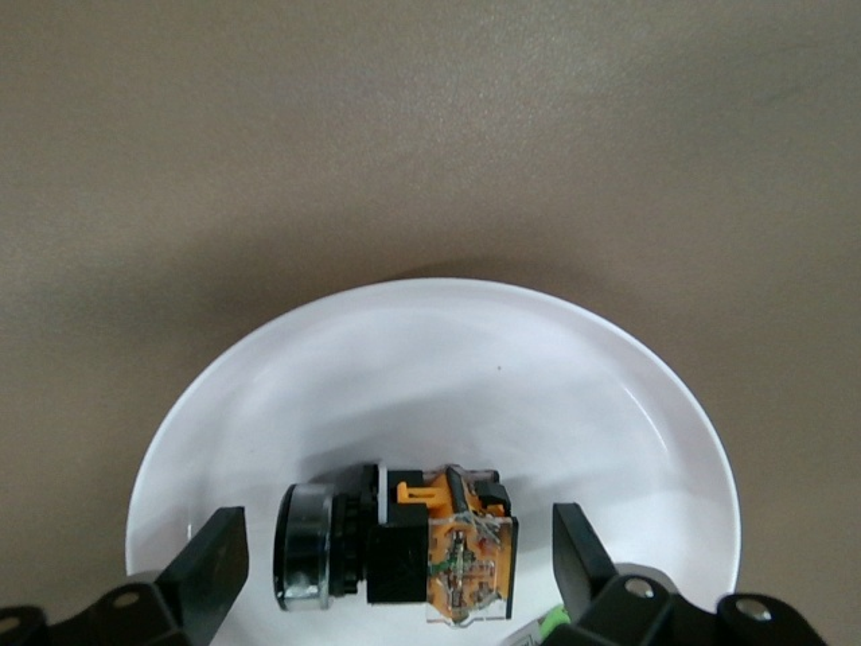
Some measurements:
The straight-line distance between the gripper tips and the orange switch near 396,555 is two centimetres.
